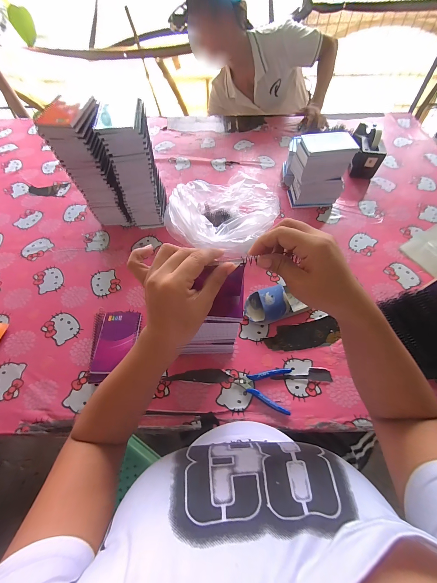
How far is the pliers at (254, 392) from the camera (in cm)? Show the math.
Opposite edges: (227, 374), (290, 415)
Physical size parallel to the image plane ≈ 15.7 cm
Size in the image = √((290 - 227)² + (415 - 374)²) = 75 px
Focal length ≈ 230 px
Distance = focal length × physical size / size in the image = 230 × 15.7 / 75 = 48.1 cm
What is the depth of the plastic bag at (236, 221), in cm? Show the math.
Opposite edges: (164, 213), (279, 213)
Physical size parallel to the image plane ≈ 33.2 cm
Size in the image = 279 - 164 = 115 px
Distance = focal length × physical size / size in the image = 230 × 33.2 / 115 = 66.4 cm
